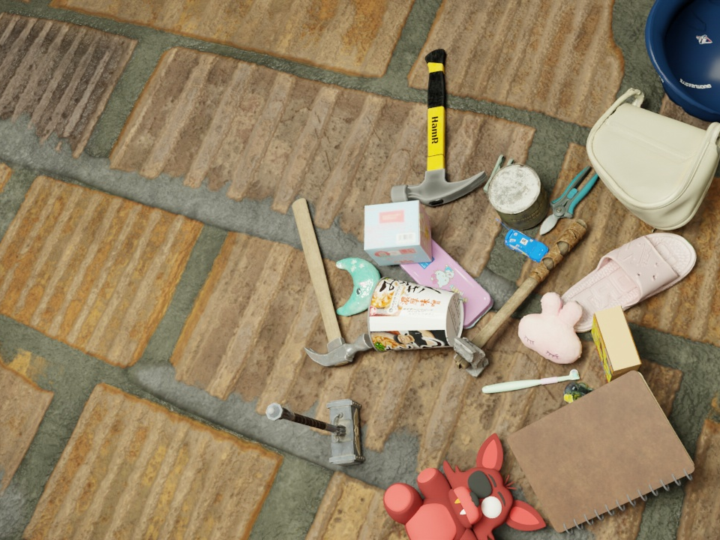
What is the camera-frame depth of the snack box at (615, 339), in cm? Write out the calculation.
Edges: (603, 309), (624, 373)
Physical span across the line of sight ≈ 10.1 cm
Span in the image = √((624 − 603)² + (373 − 309)²) = 67 px
Focal length ≈ 690 px
Distance = focal length × physical span / span in the image = 690 × 10.1 / 67 = 104.0 cm
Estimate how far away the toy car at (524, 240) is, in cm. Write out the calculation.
Edges: (496, 220), (548, 249)
Physical span across the line of sight ≈ 9.9 cm
Span in the image = √((548 − 496)² + (249 − 220)²) = 60 px
Distance = focal length × physical span / span in the image = 690 × 9.9 / 60 = 113.8 cm
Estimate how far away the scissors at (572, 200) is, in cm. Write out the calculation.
Edges: (596, 173), (539, 234)
Physical span across the line of sight ≈ 14.2 cm
Span in the image = √((596 − 539)² + (234 − 173)²) = 83 px
Distance = focal length × physical span / span in the image = 690 × 14.2 / 83 = 118.0 cm
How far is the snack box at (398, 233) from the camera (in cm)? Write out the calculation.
Edges: (363, 234), (431, 234)
Physical span across the line of sight ≈ 11.1 cm
Span in the image = 431 − 363 = 68 px
Distance = focal length × physical span / span in the image = 690 × 11.1 / 68 = 112.6 cm
